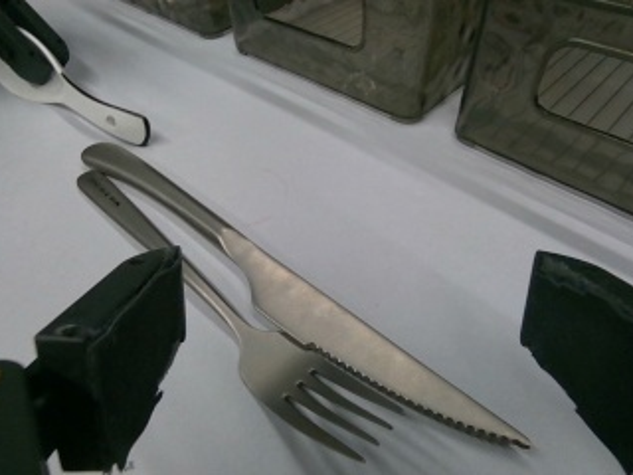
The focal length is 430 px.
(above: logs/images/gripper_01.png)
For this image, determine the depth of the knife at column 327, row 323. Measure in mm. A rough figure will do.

~153 mm

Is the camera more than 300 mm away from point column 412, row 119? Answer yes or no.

no

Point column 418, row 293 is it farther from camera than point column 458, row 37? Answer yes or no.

no

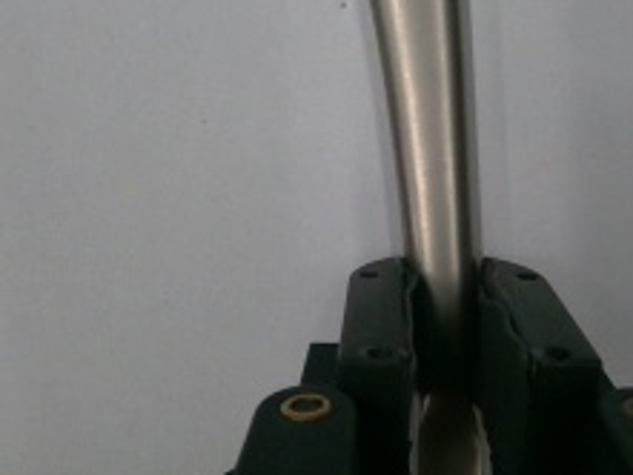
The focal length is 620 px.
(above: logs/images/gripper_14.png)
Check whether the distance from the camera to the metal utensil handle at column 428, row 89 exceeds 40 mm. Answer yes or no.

yes

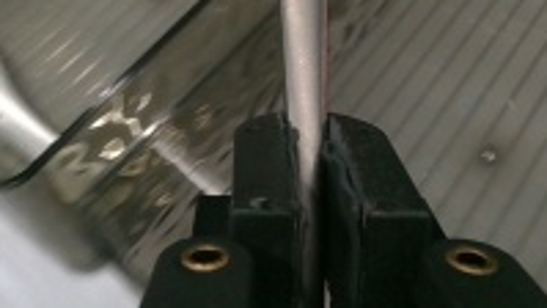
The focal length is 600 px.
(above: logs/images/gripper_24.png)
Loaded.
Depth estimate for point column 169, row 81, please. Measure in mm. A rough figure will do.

~189 mm

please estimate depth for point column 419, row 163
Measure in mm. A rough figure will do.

~242 mm

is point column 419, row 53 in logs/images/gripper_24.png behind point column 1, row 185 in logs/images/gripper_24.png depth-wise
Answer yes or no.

yes

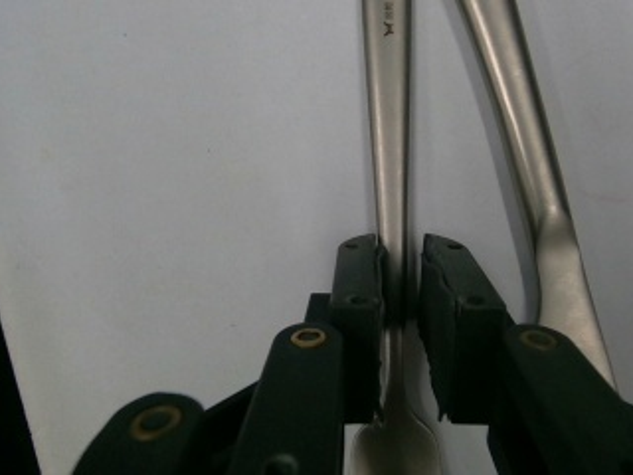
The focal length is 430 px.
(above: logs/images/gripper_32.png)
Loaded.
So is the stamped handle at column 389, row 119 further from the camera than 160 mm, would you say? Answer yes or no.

no

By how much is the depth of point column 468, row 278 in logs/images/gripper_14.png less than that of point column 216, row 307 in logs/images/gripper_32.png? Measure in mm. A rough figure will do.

26 mm

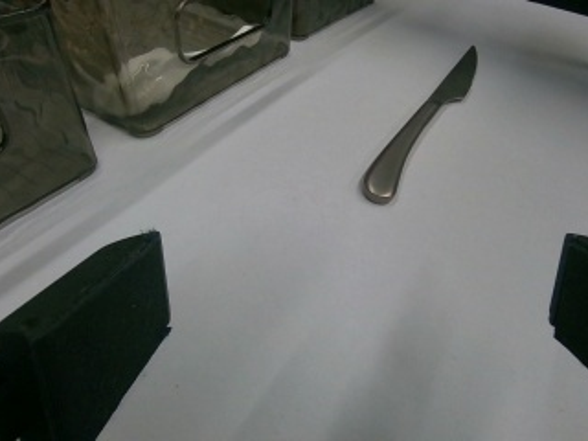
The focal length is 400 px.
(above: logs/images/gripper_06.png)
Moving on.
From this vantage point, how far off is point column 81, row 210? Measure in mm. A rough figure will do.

~189 mm

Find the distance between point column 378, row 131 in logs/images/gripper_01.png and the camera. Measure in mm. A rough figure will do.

~229 mm

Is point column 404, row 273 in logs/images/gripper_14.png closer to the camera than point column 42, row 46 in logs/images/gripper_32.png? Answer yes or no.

yes

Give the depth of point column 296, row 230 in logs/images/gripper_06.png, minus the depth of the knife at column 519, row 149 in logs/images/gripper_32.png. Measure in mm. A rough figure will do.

104 mm

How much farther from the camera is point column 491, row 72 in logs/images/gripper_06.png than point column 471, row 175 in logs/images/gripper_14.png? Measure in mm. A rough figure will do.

233 mm

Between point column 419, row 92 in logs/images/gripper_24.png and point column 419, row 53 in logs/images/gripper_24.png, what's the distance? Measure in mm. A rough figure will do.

~21 mm

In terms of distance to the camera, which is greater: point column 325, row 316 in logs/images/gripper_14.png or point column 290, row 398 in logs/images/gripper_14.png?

point column 325, row 316 in logs/images/gripper_14.png

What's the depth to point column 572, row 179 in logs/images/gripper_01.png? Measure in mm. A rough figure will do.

~190 mm

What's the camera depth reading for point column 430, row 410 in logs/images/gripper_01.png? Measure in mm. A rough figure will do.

~131 mm

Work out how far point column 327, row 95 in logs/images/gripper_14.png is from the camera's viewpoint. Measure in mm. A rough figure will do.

~101 mm

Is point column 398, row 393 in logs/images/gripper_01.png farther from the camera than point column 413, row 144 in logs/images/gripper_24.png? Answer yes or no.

no

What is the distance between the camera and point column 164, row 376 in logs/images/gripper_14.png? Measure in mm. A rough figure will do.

~110 mm

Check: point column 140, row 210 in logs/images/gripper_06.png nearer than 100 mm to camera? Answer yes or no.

no

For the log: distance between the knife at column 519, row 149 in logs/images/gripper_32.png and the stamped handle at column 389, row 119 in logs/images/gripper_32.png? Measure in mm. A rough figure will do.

~29 mm

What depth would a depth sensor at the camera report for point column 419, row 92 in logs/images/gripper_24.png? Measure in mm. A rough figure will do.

~259 mm

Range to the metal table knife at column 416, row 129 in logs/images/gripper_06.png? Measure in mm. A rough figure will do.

~250 mm

